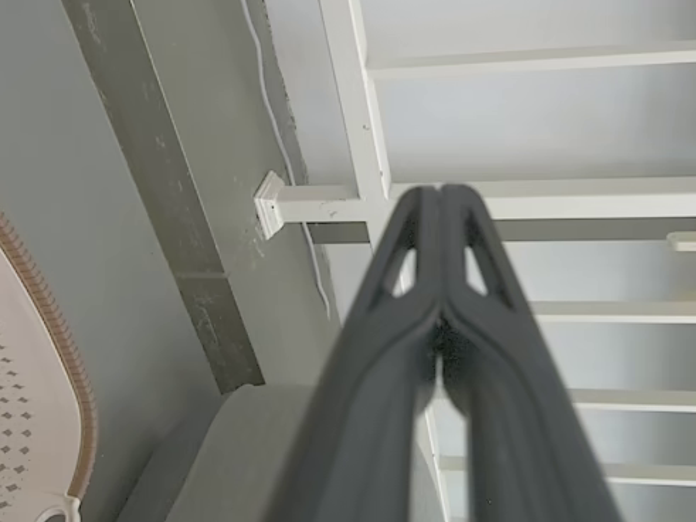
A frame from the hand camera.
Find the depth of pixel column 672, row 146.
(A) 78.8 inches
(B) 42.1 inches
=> B
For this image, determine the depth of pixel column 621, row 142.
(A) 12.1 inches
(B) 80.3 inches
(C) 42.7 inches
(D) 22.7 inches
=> C
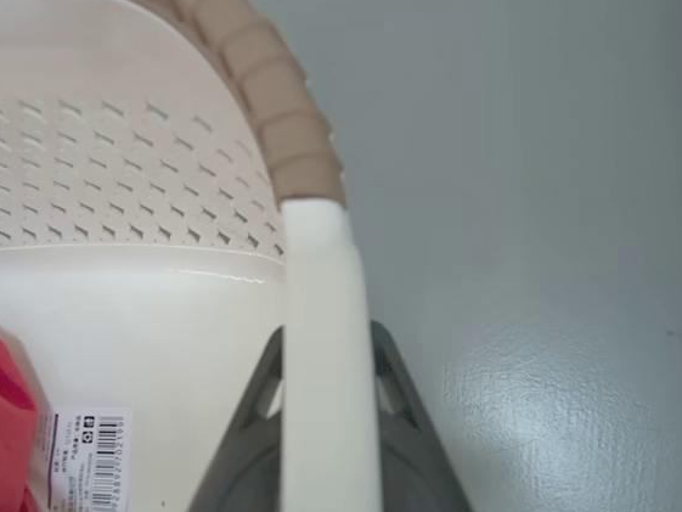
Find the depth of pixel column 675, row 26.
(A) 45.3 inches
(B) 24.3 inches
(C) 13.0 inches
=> C
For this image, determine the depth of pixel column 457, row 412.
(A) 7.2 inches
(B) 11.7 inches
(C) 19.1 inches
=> B
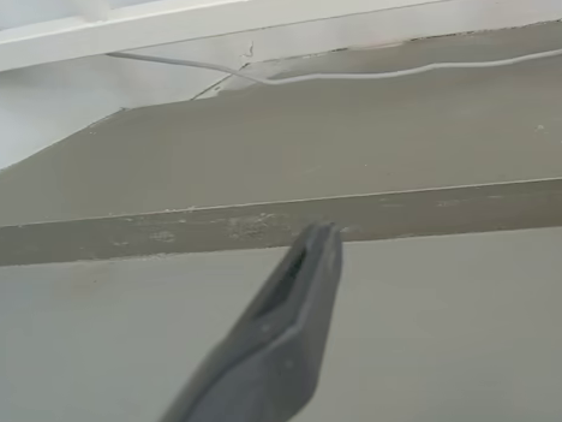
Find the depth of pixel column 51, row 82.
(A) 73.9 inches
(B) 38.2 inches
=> B
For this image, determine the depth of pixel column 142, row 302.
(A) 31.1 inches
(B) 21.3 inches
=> A
